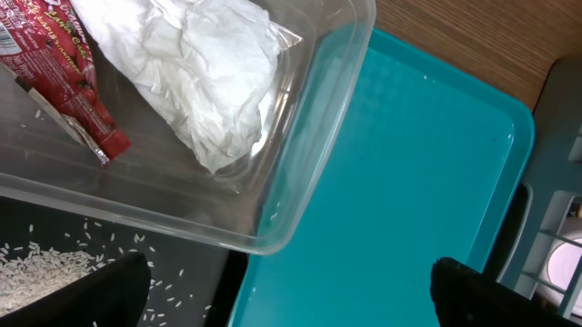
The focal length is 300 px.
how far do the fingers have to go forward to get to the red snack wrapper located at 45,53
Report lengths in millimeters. 134 mm
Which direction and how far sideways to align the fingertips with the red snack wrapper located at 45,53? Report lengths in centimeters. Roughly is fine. left by 16 cm
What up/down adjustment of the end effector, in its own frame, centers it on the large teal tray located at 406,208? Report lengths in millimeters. down by 125 mm
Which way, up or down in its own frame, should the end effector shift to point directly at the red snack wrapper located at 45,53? up
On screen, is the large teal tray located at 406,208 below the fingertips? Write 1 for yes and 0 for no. 0
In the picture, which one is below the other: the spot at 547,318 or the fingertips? the spot at 547,318
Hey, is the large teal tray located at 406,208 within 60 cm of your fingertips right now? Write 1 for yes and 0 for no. 1
